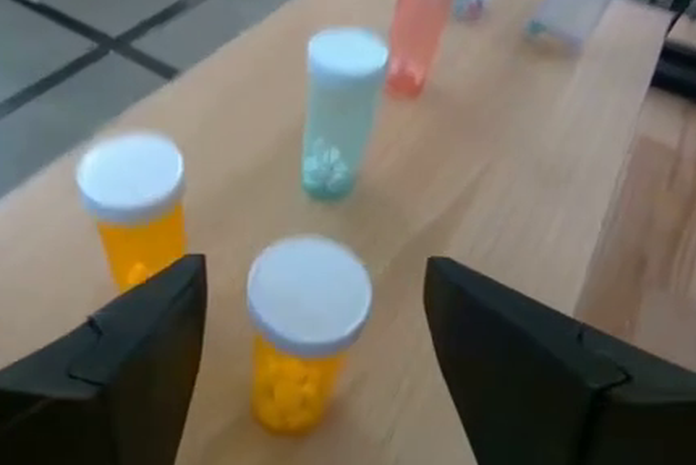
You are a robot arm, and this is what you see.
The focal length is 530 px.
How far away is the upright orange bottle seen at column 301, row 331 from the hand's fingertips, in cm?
It's 1.1 cm.
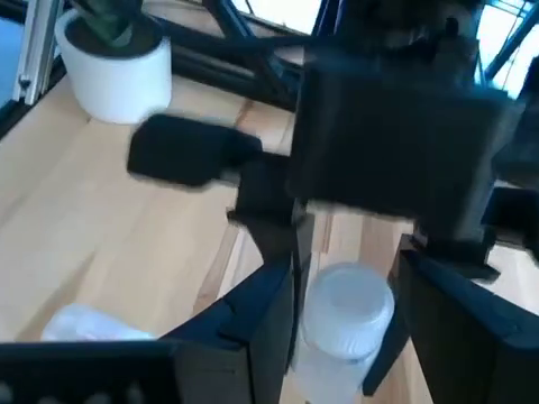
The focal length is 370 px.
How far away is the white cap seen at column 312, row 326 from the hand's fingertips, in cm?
It's 3.4 cm.
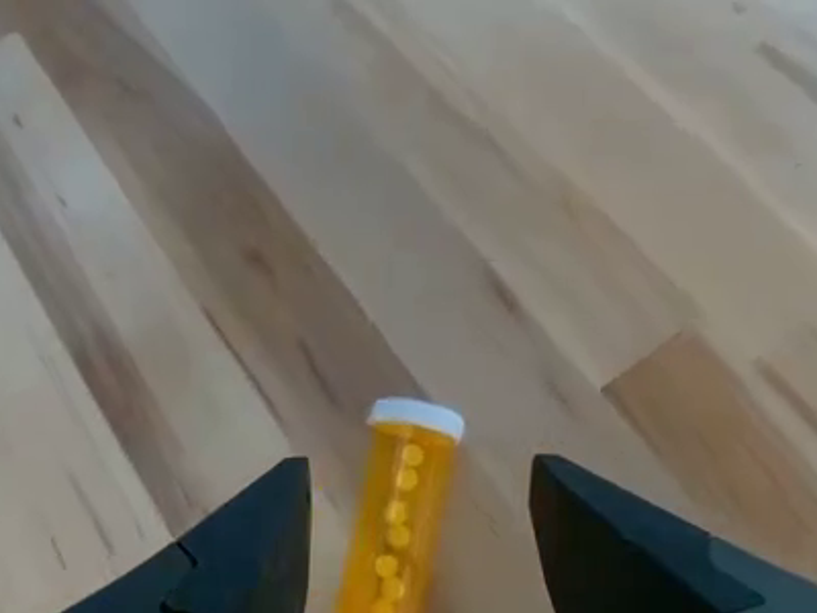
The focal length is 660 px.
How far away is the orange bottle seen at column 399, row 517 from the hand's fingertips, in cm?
It's 8.1 cm.
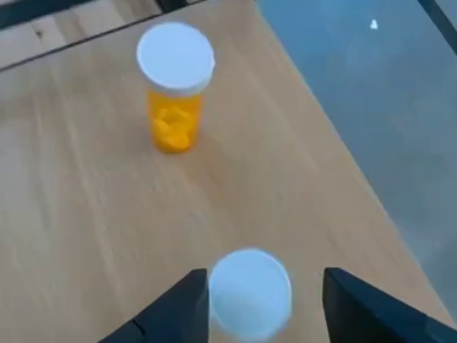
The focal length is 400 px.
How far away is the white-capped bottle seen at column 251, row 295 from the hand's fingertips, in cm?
It's 1.1 cm.
